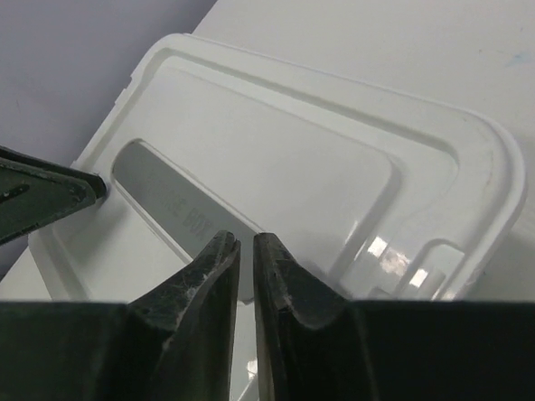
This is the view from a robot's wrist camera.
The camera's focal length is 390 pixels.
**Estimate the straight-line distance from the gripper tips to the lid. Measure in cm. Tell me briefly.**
Straight-line range from the fingertips to the lid: 7.3 cm.

